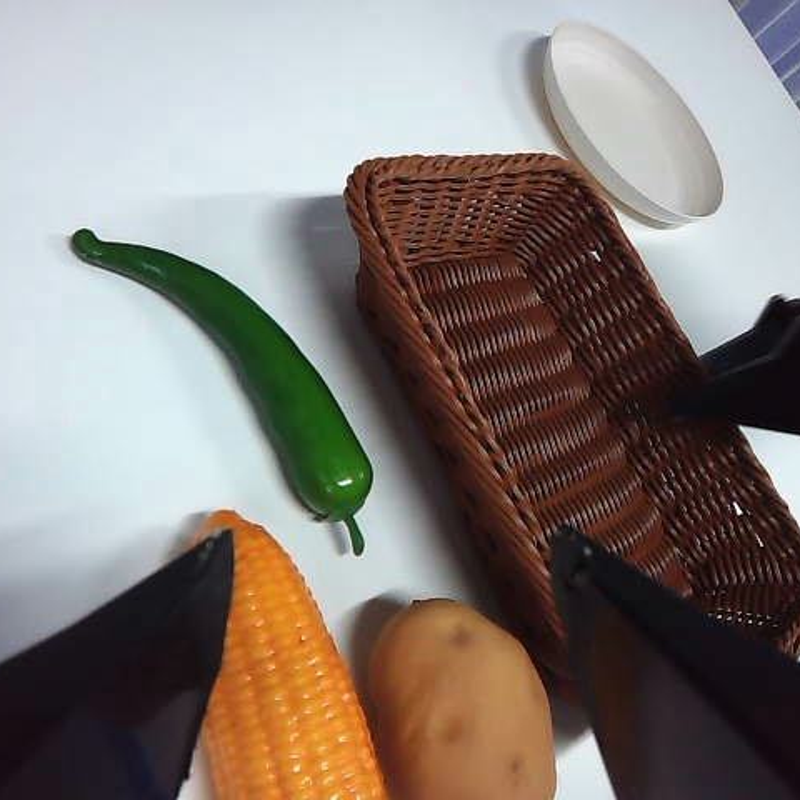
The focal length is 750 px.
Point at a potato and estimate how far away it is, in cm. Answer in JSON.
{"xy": [454, 684], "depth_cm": 26.5}
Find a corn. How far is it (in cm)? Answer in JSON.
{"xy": [287, 737], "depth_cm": 23.2}
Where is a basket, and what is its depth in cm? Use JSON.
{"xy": [535, 345], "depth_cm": 44.0}
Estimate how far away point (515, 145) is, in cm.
56.0
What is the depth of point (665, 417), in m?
0.431
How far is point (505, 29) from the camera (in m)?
0.630
